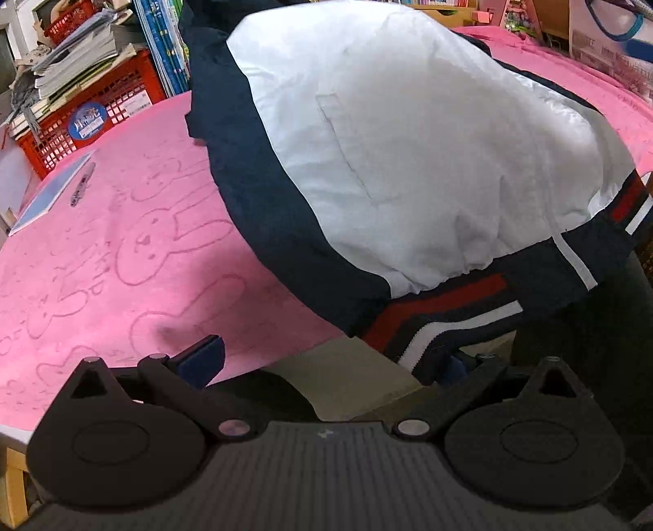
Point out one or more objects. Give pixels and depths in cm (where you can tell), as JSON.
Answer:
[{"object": "pen", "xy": [82, 190], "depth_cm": 30.2}, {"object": "red crate", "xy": [90, 119], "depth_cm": 43.9}, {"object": "blue notebook", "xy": [53, 192]}, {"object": "pink blanket", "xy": [102, 245], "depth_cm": 20.9}]

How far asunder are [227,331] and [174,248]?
0.077 m

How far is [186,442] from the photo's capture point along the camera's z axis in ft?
0.168

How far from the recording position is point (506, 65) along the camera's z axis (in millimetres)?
311

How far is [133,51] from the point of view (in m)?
0.347

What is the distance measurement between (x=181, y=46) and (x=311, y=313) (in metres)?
0.621

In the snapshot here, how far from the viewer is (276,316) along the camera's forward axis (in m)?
0.150

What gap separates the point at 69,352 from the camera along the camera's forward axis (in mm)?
153

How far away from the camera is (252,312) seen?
0.504 ft

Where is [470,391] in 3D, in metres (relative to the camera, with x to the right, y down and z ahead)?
(0.039, 0.034, 0.071)

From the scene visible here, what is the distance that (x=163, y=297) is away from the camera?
6.60 inches

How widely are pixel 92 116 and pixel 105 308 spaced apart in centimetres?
54.8

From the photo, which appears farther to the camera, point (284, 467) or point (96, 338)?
point (96, 338)

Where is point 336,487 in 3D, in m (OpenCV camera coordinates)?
(0.002, 0.039, 0.043)

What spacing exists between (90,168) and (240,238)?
389 mm

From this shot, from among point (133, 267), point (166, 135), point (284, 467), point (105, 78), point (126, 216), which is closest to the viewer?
point (284, 467)

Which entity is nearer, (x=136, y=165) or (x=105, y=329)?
(x=105, y=329)

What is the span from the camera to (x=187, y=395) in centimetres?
7.0
